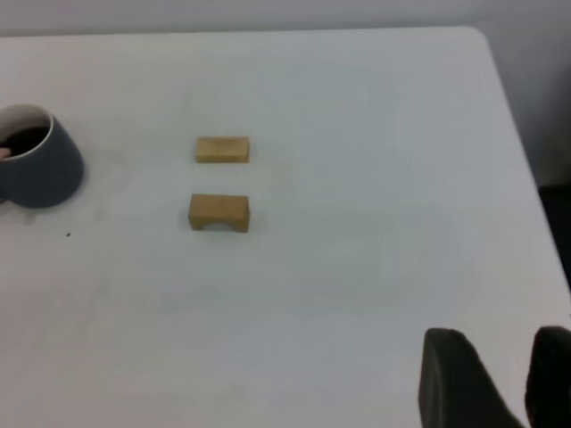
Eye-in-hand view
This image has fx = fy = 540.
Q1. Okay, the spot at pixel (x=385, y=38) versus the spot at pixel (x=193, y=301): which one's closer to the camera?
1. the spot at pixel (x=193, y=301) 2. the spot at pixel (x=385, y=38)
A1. 1. the spot at pixel (x=193, y=301)

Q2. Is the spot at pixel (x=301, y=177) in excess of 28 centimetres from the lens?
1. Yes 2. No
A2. 1. Yes

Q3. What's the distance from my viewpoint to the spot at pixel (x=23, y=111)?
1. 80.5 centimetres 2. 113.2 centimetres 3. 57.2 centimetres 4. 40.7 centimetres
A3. 3. 57.2 centimetres

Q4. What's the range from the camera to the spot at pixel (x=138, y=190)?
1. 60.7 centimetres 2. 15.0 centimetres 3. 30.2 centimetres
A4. 1. 60.7 centimetres

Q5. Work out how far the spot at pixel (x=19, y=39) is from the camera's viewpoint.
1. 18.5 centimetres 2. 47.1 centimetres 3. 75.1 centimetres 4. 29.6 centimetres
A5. 3. 75.1 centimetres

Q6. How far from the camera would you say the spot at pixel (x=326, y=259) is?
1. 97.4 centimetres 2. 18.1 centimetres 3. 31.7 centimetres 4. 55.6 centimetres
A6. 4. 55.6 centimetres

